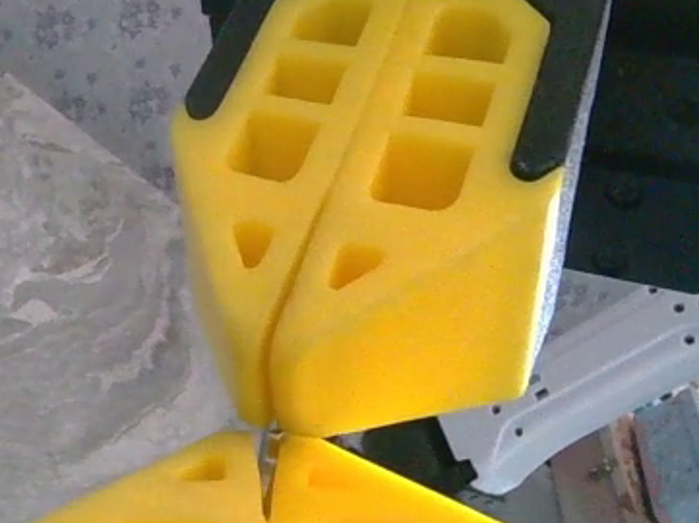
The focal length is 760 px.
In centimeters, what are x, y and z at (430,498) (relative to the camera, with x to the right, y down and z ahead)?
(0.8, 2.3, 7.8)

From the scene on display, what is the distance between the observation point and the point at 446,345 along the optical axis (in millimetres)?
91

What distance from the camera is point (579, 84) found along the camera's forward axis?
0.09m

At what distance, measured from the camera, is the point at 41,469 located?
0.44m

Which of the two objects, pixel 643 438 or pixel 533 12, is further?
pixel 643 438

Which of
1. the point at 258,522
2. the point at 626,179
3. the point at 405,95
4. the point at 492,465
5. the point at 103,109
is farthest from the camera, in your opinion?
the point at 103,109

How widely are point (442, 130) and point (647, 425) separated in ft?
2.99

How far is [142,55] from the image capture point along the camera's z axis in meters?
0.71

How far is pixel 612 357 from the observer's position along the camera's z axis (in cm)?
46.1

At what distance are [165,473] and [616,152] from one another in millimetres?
101

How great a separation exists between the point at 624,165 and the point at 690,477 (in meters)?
0.79

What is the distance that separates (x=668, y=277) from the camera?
0.15 m

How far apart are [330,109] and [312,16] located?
0.78 inches

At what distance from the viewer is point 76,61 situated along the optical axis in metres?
0.71

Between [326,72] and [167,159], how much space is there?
0.70 meters

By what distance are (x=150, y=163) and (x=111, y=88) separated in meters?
0.09

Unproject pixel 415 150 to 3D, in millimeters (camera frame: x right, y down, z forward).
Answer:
(8, -14, 93)

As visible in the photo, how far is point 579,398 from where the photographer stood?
0.47 meters

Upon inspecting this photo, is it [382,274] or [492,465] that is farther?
[492,465]

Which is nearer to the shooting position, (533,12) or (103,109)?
(533,12)

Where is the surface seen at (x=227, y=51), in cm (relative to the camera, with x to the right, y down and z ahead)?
(-1.7, -3.0, 10.4)

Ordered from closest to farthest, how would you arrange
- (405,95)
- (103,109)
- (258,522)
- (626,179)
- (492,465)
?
(258,522)
(405,95)
(626,179)
(492,465)
(103,109)

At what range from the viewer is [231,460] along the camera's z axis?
0.278 feet
